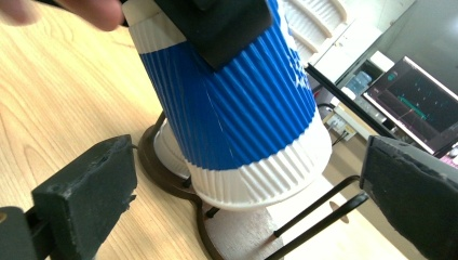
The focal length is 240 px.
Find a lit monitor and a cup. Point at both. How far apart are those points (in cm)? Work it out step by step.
Lit monitor: at (415, 102), depth ~ 157.4 cm
Cup: at (238, 114), depth ~ 7.7 cm
Offset in the image plane ~ 127.3 cm
Depth offset = 157.4 - 7.7 = 149.7 cm
Distance = sqrt(offset in the image plane**2 + depth offset**2) = sqrt(127.3**2 + 149.7**2) = 196.5 cm
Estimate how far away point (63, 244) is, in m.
0.063
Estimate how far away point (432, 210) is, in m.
0.070
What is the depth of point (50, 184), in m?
0.061
